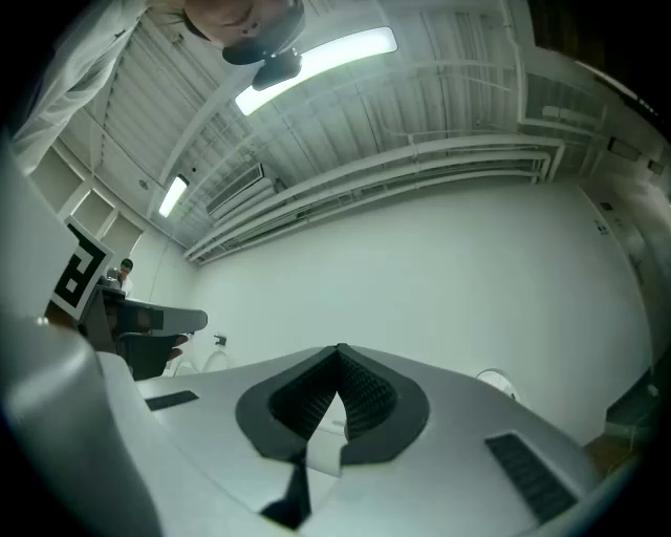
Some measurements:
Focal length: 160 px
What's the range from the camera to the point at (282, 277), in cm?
around 161.2 centimeters
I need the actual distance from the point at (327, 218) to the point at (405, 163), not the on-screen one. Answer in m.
around 1.044 meters
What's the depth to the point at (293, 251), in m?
around 1.753 meters
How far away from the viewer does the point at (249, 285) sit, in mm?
around 1802 millimeters
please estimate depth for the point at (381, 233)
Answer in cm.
around 136.9 centimeters
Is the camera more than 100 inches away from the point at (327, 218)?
nope
